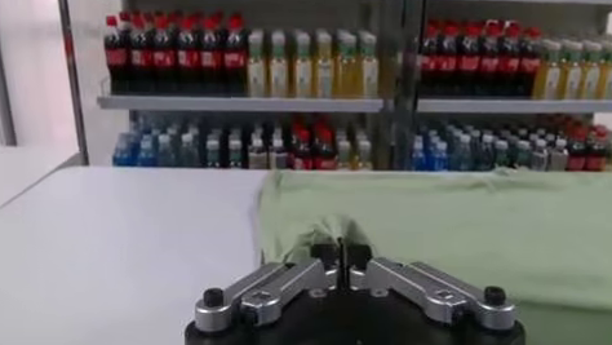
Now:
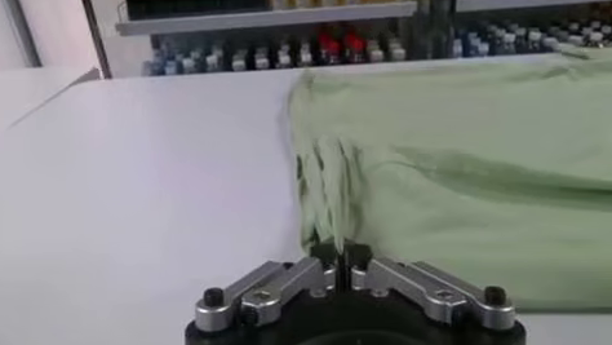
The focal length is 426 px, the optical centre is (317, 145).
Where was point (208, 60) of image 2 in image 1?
[183, 137]
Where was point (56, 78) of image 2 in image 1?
[39, 159]
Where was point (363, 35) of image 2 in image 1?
[332, 125]
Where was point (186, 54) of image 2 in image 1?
[163, 130]
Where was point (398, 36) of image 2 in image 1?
[365, 128]
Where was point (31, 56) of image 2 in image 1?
[4, 115]
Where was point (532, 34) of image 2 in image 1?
[485, 136]
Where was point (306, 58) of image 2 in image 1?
[278, 144]
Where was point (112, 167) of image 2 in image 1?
[93, 259]
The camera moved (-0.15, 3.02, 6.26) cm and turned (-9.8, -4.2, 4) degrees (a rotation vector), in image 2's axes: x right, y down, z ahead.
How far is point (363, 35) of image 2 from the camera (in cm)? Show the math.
Match in image 1: (332, 125)
Lens distortion: small
Corrected for the turn = (332, 125) rotated by (9.8, 4.2, -4) degrees = (360, 48)
Disparity in y = 48 - 35 = 13 px
Pixels from centre = 48 - 145 = -97 px
Depth = (focal length * move down - pixels from centre * move ahead) / disparity = (426 * 3.02 - (-97) * 6.26) / 13 = (1286.52 - (-607.22)) / 13 = 1893.74 / 13 = 145.7 cm
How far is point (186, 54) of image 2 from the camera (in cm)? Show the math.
Match in image 1: (163, 130)
Lens distortion: small
Corrected for the turn = (163, 130) rotated by (9.8, 4.2, -4) degrees = (192, 67)
Disparity in y = 67 - 54 = 13 px
Pixels from centre = 67 - 145 = -78 px
Depth = (focal length * move down - pixels from centre * move ahead) / disparity = (426 * 3.02 - (-78) * 6.26) / 13 = (1286.52 - (-488.28)) / 13 = 1774.8 / 13 = 136.5 cm
